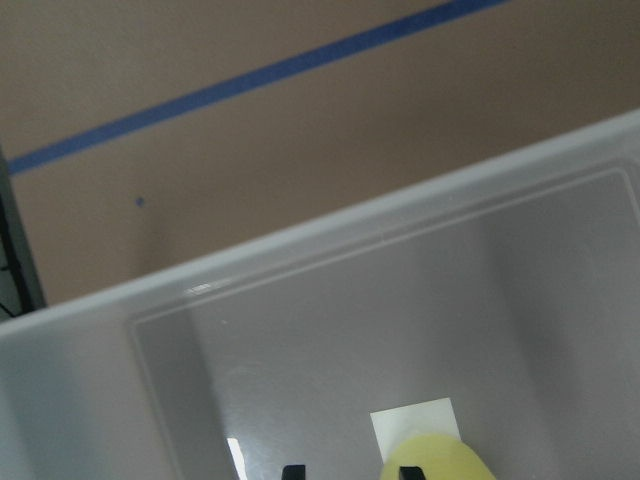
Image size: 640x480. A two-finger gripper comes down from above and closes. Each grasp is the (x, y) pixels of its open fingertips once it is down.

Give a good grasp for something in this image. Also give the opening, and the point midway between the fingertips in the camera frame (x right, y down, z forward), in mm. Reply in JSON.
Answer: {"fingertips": [[43, 293], [62, 336]], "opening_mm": 29, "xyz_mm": [-166, 45, 288]}

